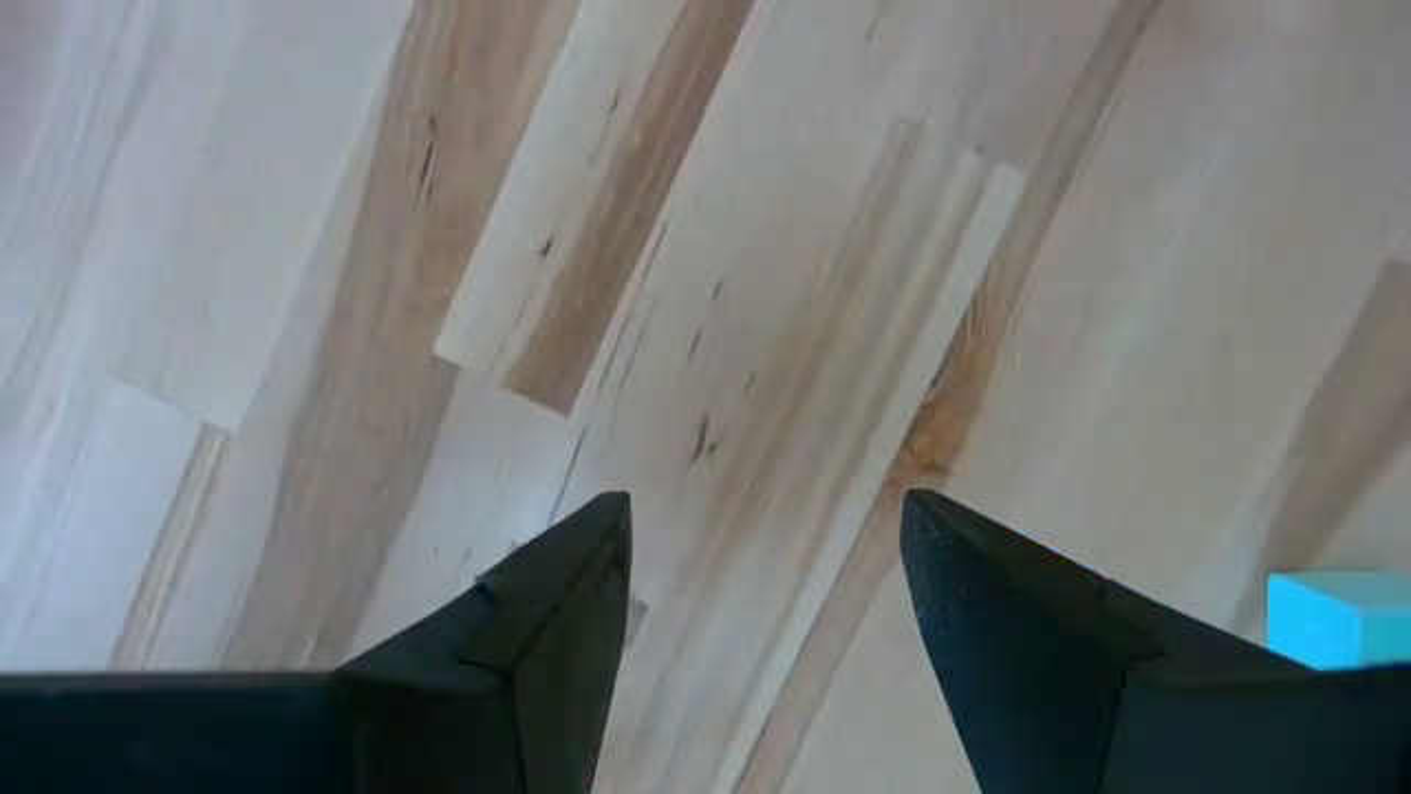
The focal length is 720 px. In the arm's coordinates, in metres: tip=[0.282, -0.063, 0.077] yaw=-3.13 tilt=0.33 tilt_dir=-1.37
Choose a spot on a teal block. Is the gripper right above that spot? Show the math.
Teal block: pixel (1334, 618)
Spot straight below the gripper: (768, 461)
Gap right in the image: about 0.137 m
Gap up in the image: about -0.035 m
Image right, in the arm's axes = (cos(yaw), sin(yaw)) = (cos(-3.13), sin(-3.13)) = (-1.000, -0.012)
Image up, in the arm's axes = (-sin(yaw), cos(yaw)) = (0.012, -1.000)
Move = gap right * image right + gap up * image up = 0.137 * (-1.000, -0.012) + (-0.035) * (0.012, -1.000) = (-0.137, 0.033) m
New position = tip + move = (0.282, -0.063) + (-0.137, 0.033) = (0.145, -0.030) m
Length of the move = sqrt((-0.137)^2 + 0.033^2) = 0.141 m
Lined up (within 0.02 m)? 0.141 >= 0.02, so no
